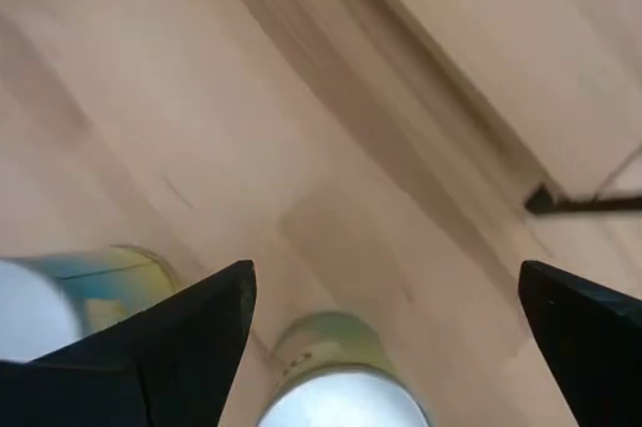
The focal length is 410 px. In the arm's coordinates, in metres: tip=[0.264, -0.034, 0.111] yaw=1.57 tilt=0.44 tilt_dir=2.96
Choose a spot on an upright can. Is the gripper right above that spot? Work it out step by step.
Upright can: at (343, 390)
Going straight down, the gripper lands at: (356, 253)
Gap right in the image ≈ -0.013 m
Gap up in the image ≈ -0.035 m
Image right, in the arm's axes = (cos(yaw), sin(yaw)) = (cos(1.57), sin(1.57)) = (0.001, 1.000)
Image up, in the arm's axes = (-sin(yaw), cos(yaw)) = (-1.000, 0.001)
Move = gap right × image right + gap up × image up = -0.013 × (0.001, 1.000) + (-0.035) × (-1.000, 0.001) = (0.035, -0.013) m
Goal = tip + move = (0.264, -0.034) + (0.035, -0.013) = (0.299, -0.047) m
Length of the move = √(0.035² + (-0.013)²) = 0.037 m
Lined up (within 0.02 m)? 0.037 ≥ 0.02, so no
